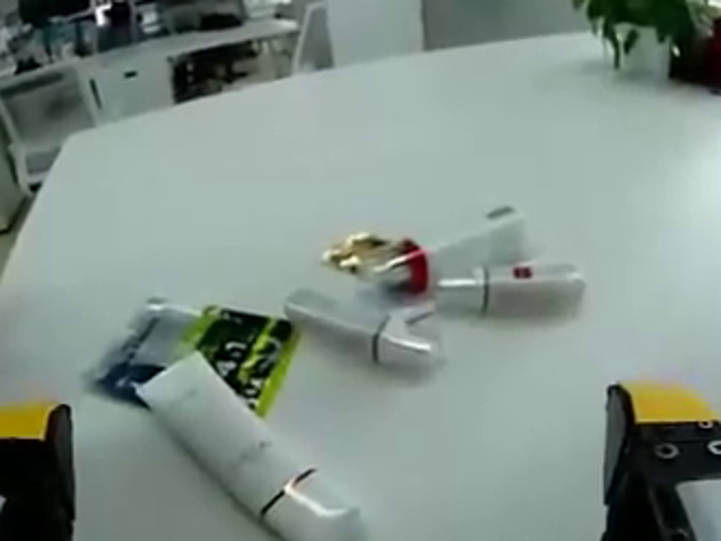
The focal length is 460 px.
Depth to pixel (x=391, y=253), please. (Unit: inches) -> 15.6 in from the camera.
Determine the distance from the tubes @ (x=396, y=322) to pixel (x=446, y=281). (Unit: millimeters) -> Roughly 65 mm in a straight line.
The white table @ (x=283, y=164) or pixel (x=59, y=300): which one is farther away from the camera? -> The white table @ (x=283, y=164) sits farther back.
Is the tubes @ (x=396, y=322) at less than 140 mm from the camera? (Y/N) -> N
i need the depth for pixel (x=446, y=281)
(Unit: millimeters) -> 374 mm from the camera.
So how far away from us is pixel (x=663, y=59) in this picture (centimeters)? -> Depth: 85.1 cm.
